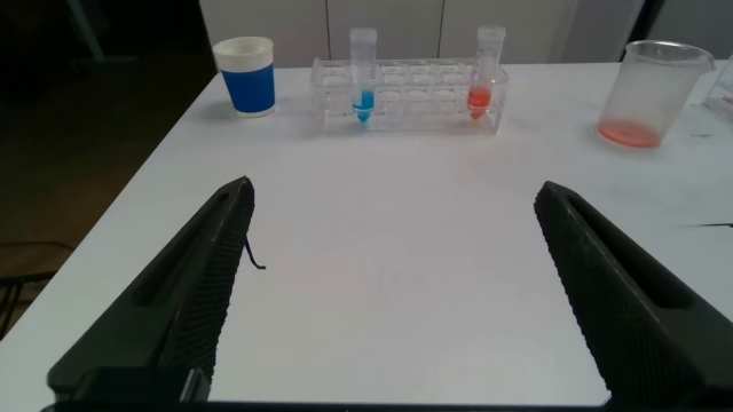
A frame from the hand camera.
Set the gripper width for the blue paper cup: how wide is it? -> 6.4 cm
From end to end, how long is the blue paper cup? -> 10.7 cm
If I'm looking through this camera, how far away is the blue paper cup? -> 50.6 cm
